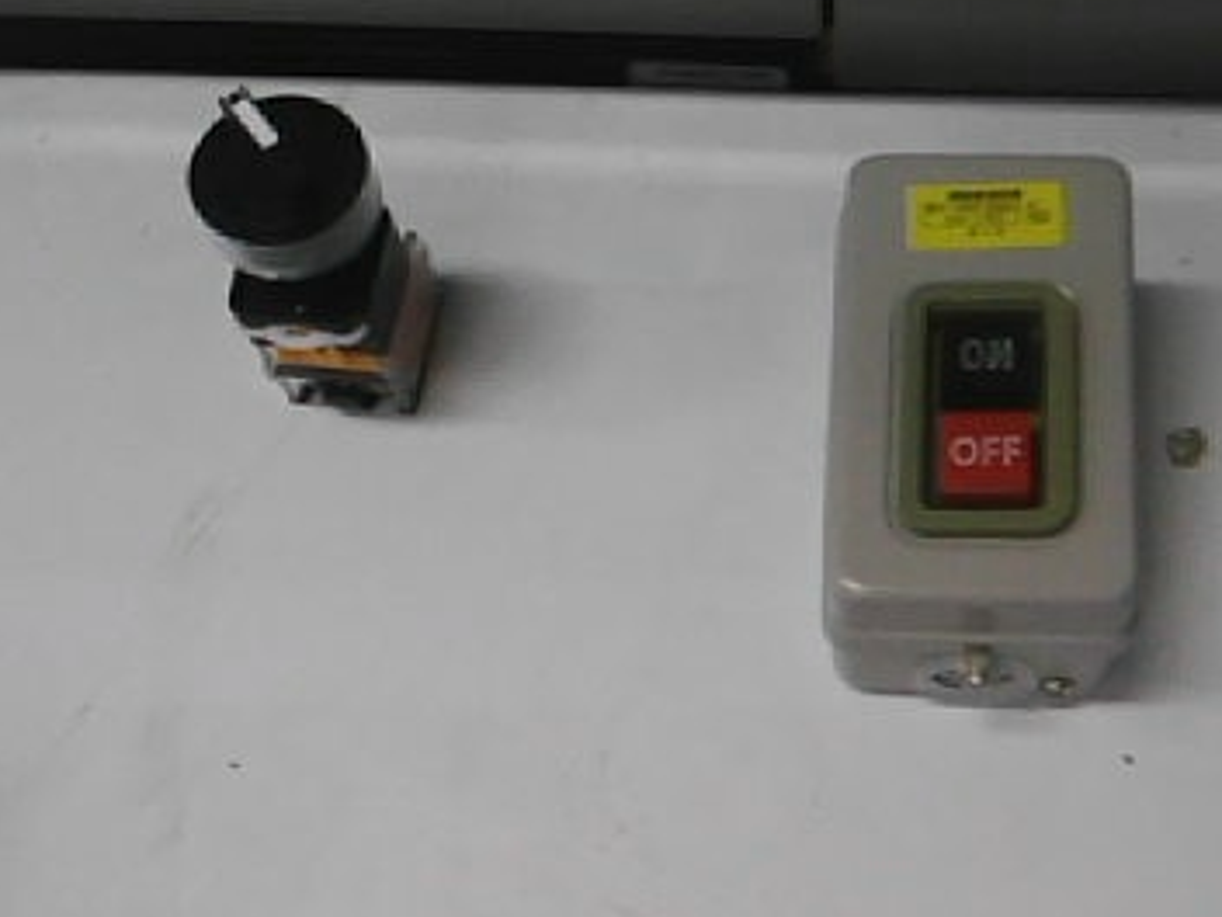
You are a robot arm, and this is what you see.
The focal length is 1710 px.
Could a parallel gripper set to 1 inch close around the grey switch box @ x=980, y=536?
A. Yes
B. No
B
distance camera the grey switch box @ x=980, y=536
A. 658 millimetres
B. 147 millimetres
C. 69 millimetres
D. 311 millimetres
D
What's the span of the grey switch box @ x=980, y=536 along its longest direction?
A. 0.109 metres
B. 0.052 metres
A
